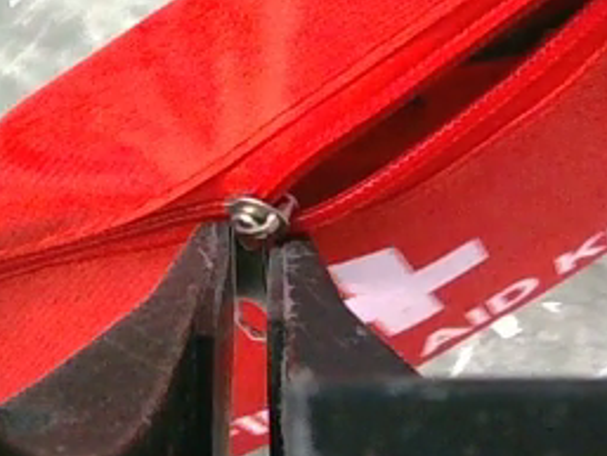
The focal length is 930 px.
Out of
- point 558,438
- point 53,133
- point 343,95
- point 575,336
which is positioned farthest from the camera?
point 575,336

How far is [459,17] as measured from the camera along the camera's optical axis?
0.416 feet

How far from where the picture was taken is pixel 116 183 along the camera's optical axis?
0.466 feet

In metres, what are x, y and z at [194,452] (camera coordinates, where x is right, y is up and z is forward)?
(-0.009, -0.019, 0.081)

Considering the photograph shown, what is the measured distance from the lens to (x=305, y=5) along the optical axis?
0.437 ft

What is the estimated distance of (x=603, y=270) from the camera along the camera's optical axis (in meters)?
0.263

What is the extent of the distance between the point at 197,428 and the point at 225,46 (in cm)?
7.2

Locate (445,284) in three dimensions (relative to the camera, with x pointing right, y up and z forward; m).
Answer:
(0.025, -0.010, 0.167)

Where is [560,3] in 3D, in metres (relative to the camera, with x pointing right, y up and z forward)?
(0.038, 0.033, 0.134)

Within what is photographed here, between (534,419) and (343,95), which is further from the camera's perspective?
(343,95)

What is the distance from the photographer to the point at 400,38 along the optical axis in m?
0.127

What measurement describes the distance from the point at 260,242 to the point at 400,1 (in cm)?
4.1

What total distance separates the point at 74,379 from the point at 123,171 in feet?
0.193

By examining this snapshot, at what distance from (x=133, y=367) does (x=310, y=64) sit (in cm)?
5.7

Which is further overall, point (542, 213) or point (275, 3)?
point (542, 213)

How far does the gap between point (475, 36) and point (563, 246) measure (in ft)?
0.196

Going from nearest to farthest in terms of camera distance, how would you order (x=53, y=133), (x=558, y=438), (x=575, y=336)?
(x=558, y=438)
(x=53, y=133)
(x=575, y=336)

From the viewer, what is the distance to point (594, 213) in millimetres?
170

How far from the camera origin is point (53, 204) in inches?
5.71

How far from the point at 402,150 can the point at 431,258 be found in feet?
0.085

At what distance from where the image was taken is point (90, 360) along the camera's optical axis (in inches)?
3.68

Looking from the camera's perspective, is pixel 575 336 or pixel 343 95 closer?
pixel 343 95

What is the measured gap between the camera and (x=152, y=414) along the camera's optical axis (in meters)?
0.077
